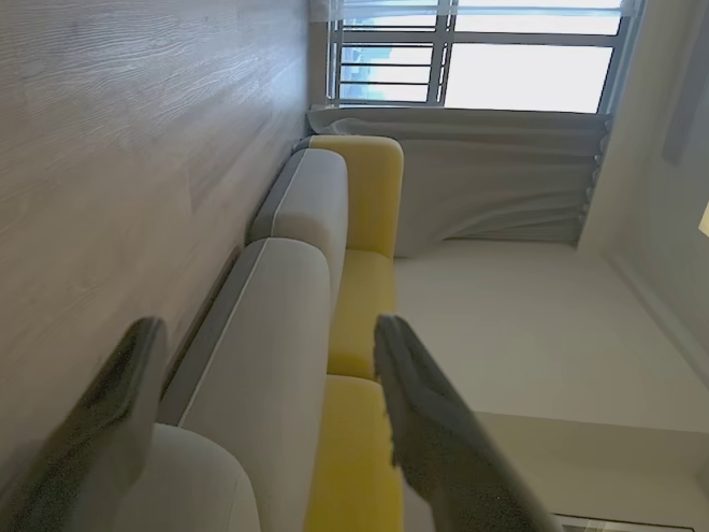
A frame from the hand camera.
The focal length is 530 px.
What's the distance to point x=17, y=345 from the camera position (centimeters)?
It's about 68.5 cm away.
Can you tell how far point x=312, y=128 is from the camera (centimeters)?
Around 365.6 cm.
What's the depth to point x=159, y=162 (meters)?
1.161 m.
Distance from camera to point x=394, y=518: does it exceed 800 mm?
yes
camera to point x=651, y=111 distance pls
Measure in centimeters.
385.2 cm, roughly.
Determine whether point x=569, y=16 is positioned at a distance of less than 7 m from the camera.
yes
